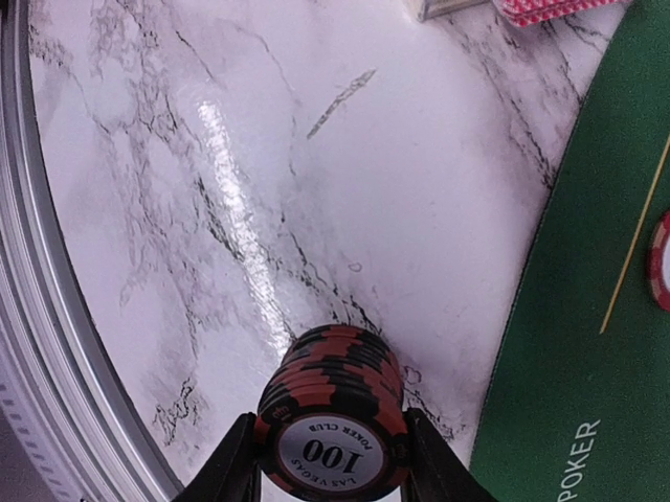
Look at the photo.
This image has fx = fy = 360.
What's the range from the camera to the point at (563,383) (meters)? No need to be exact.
0.10 m
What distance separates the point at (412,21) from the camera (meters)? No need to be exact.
0.09 m
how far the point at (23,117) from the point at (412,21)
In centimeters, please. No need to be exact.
17 cm
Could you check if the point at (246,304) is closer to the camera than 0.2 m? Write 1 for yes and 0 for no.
1
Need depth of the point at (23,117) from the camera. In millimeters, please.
119 mm
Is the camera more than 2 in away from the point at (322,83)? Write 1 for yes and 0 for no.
1
